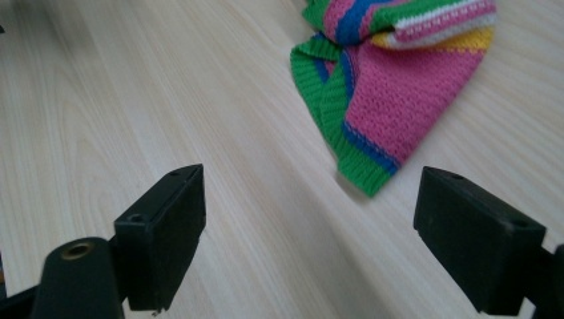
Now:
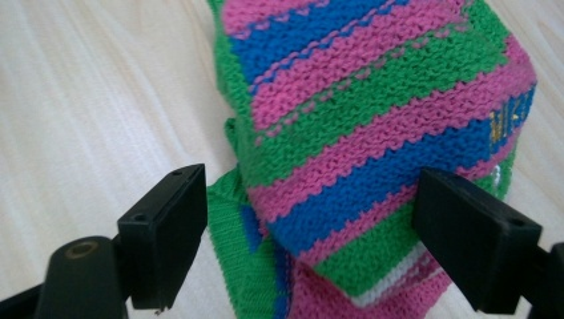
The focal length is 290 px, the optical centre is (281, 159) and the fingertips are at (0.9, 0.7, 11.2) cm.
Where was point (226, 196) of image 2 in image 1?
[306, 51]
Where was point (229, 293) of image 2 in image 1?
[311, 110]
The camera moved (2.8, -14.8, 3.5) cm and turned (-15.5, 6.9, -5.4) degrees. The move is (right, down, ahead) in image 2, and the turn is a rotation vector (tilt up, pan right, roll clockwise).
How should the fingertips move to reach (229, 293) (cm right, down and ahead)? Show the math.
Match in image 1: (311, 110)
Lens distortion: small
Without the rotation = (311, 110) rotated by (15.5, -6.9, 5.4) degrees = (286, 26)
Disparity in y = 26 - 293 = -267 px
Pixels from centre = 26 - 159 = -133 px
Depth = (focal length * move down - pixels from centre * move ahead) / disparity = (290 * (-14.8) - (-133) * 3.5) / (-267) = (-4292 - (-465.5)) / (-267) = -3826.5 / (-267) = 14.3 cm
Right of the camera = (x - centre x) * depth / focal length = (229 - 281) * 14.3 / 290 = -2.6 cm
Down from the camera = (y - centre y) * depth / focal length = (293 - 159) * 14.3 / 290 = 6.6 cm
Offset = (right, down, depth) - fingertips = (-2.6, 6.6, 14.3) - (0.9, 0.7, 11.2) = (-3.5, 5.9, 3.1) cm
Would the fingertips close on that exact spot? no
